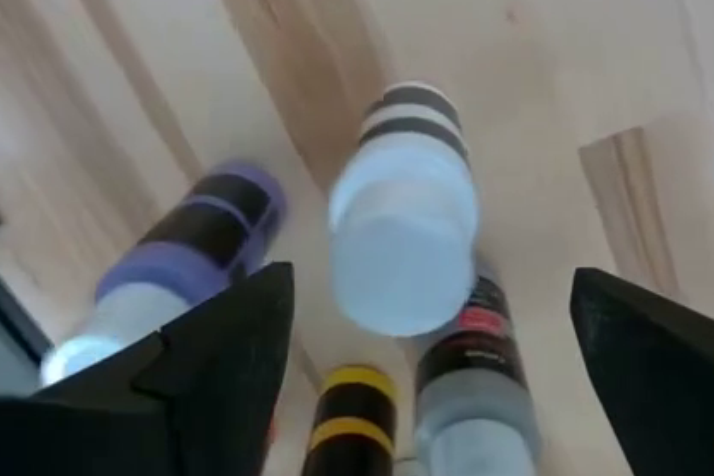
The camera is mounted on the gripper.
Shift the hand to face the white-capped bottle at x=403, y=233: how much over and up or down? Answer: left: 7 millimeters, up: 13 millimeters
